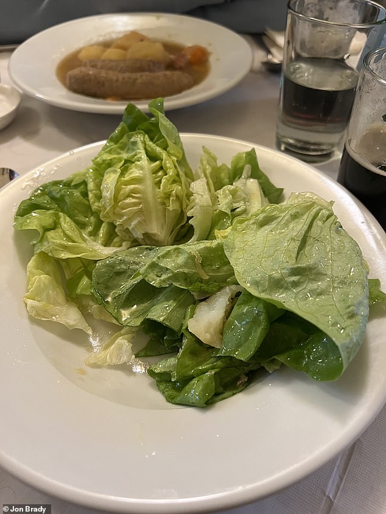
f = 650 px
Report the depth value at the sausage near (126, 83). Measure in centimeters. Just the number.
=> 67.8
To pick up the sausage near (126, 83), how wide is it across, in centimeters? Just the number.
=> 2.7
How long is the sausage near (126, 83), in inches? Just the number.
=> 5.2
